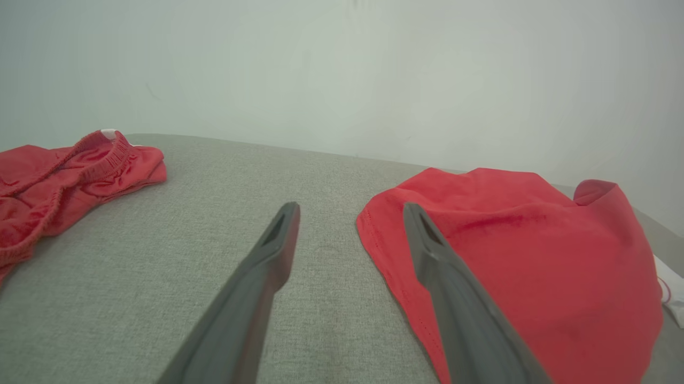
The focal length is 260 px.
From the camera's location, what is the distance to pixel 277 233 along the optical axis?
90mm

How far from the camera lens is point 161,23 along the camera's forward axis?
1.597ft

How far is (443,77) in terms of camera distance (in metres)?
0.582

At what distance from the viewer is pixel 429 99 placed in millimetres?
604

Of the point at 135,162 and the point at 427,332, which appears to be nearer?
the point at 427,332

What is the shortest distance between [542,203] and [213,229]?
361 mm

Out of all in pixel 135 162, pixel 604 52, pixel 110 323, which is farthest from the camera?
pixel 604 52

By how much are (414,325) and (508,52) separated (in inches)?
25.64

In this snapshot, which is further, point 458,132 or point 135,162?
point 458,132

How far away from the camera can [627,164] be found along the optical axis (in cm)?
73.3

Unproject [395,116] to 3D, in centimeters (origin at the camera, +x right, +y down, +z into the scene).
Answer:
(12.5, -20.8, 61.8)

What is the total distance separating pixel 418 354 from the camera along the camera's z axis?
7.10 inches

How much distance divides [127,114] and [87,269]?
536 mm

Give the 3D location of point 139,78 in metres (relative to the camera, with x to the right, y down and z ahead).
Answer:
(-0.435, -0.266, 0.531)

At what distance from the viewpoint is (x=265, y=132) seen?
61.3cm

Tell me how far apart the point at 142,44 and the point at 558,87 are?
36.79 inches

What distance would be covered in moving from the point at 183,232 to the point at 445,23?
0.614 metres

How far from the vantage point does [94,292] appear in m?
0.177

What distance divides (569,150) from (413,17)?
567mm

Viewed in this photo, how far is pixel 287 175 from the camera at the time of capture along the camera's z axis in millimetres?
347

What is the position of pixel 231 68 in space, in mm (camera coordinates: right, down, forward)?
(-238, -286, 538)

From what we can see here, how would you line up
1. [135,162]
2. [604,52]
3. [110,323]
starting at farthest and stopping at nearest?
[604,52]
[135,162]
[110,323]

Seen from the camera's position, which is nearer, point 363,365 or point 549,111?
point 363,365
